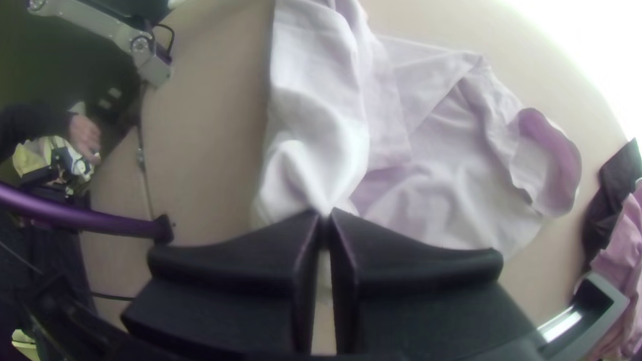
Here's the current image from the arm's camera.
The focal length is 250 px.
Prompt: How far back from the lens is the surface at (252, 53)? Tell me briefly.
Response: 0.357 m.

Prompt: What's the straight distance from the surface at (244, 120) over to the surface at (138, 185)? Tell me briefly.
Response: Roughly 0.260 m in a straight line.

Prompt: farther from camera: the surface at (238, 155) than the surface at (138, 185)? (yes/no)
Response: No.

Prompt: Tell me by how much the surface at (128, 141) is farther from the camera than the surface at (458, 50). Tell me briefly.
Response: Roughly 0.143 m.

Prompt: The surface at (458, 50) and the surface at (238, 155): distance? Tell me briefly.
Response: Looks like 0.339 m.

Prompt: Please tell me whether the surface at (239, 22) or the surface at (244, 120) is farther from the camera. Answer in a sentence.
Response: The surface at (239, 22) lies farther out.

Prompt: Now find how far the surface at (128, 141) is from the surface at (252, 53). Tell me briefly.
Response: Just about 0.337 m.

